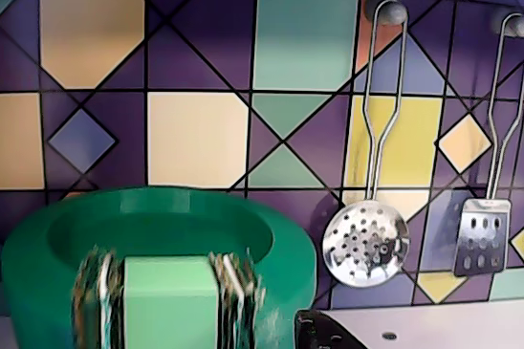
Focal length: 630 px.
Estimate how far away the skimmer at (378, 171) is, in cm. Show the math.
Physical span ≈ 15.4 cm
Opposite edges: (357, 287), (408, 16)
Apparent span = √((408 - 357)² + (287 - 16)²) = 276 px
Distance = focal length · physical span / apparent span = 630 · 15.4 / 276 = 35.2 cm
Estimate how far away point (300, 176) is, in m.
0.352
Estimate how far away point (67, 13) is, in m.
0.300
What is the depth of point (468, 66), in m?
0.343
